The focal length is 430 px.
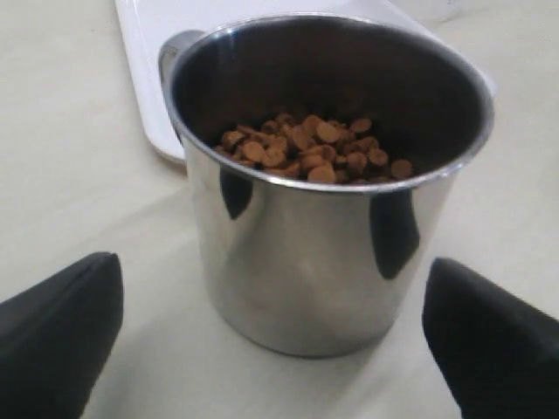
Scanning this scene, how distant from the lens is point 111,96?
0.784ft

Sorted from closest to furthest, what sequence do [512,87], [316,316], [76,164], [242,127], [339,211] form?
[339,211] < [316,316] < [242,127] < [76,164] < [512,87]

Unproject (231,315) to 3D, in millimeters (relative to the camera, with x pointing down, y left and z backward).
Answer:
(41, 15, -140)

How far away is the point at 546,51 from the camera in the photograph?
11.52 inches

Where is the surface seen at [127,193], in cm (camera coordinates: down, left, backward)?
(0.1, 6.5, -18.7)

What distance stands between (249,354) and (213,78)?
8.8cm

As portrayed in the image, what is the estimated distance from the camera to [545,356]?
72mm

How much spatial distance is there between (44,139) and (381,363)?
0.597ft

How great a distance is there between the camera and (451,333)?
10.6 centimetres

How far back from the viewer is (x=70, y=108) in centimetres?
23.0

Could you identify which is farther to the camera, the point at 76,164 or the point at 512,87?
the point at 512,87

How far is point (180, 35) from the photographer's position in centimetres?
14.4

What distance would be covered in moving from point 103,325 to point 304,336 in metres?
0.056

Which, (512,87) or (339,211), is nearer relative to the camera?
(339,211)

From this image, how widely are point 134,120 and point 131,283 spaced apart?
101mm

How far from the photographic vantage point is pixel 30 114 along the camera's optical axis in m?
0.225

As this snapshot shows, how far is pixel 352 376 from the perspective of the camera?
13.4 centimetres

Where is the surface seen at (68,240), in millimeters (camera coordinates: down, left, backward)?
(19, 81, -168)

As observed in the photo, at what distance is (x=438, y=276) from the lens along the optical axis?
0.112 m

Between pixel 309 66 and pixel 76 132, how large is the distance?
131 mm

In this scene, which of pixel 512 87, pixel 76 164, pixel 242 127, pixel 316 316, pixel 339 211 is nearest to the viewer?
pixel 339 211
